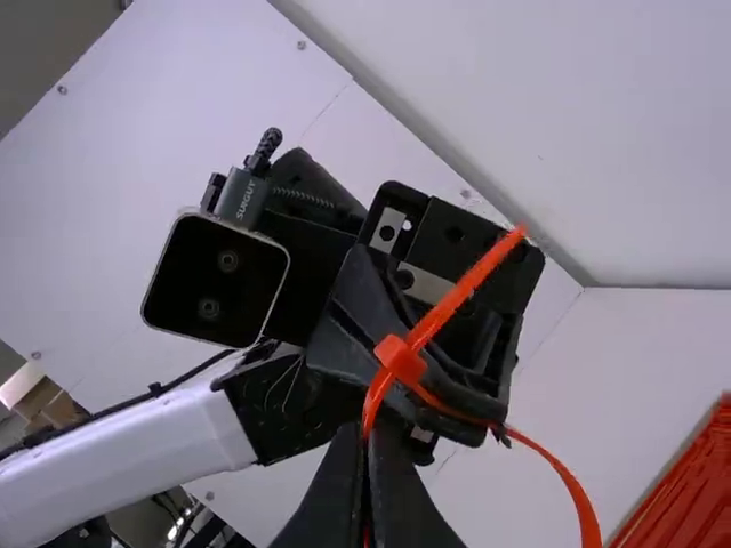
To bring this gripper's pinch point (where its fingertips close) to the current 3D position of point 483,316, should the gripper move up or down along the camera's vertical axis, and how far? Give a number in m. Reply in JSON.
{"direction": "up", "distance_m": 0.022}

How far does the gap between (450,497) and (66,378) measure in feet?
2.318

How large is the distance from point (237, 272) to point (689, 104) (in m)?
0.493

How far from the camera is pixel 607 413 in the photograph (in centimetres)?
59.0

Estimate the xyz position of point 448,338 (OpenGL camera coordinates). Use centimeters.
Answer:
(2.7, -2.0, -14.9)

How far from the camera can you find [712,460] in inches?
16.31

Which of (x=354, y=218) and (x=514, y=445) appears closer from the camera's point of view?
(x=354, y=218)

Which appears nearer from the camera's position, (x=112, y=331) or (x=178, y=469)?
(x=178, y=469)

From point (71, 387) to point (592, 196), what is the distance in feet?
3.068

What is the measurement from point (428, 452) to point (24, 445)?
28.9cm

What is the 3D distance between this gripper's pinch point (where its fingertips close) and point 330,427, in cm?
15.9

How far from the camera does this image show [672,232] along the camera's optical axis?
603 millimetres

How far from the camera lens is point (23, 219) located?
79.0 centimetres

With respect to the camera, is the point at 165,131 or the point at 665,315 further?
the point at 165,131

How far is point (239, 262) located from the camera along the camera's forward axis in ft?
0.507

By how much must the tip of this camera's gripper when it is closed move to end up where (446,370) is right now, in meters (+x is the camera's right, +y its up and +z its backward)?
(0.017, 0.014, -0.007)

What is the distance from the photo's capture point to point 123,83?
2.641 feet

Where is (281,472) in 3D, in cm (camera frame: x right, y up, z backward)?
(-15.8, -35.6, -82.3)

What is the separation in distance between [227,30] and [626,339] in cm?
86.7

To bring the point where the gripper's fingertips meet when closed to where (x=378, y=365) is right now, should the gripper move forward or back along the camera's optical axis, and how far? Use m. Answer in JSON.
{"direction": "forward", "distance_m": 0.022}

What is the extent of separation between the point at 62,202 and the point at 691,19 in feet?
3.040

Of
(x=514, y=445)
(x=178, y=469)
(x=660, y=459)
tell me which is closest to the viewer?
(x=178, y=469)

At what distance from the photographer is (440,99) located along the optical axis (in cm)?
77.2

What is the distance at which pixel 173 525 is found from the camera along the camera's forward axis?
2.075 meters

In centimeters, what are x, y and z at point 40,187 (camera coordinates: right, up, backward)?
(-58.4, 16.4, -79.2)

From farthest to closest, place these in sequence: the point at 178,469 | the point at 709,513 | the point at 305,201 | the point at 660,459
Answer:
the point at 660,459 → the point at 709,513 → the point at 178,469 → the point at 305,201

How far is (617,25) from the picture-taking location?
1.409 ft
